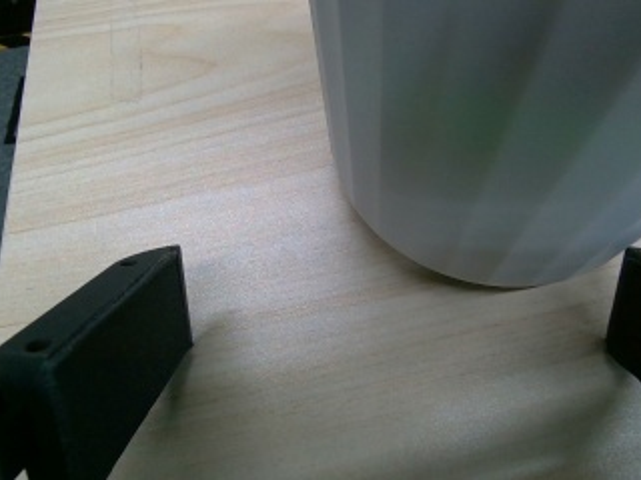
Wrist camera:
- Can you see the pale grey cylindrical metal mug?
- yes
